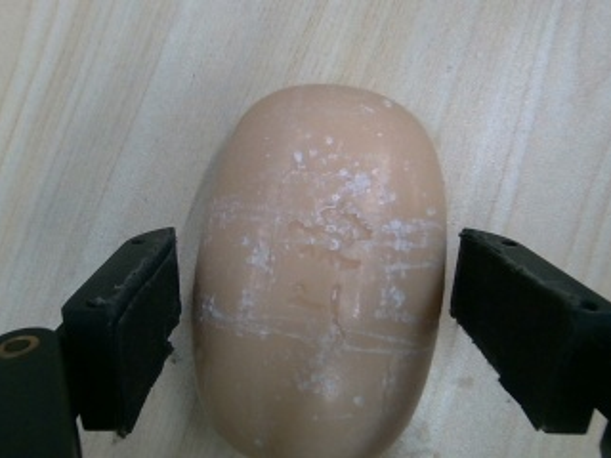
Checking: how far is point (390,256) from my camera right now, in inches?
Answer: 3.5 inches from the camera.
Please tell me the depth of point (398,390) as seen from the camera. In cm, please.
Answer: I'd say 9.1 centimeters.
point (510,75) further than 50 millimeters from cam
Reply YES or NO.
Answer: YES
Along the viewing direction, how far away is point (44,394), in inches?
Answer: 2.0 inches, roughly.
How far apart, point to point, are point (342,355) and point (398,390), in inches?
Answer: About 0.6 inches, straight-line.
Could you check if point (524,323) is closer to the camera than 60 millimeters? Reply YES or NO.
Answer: NO
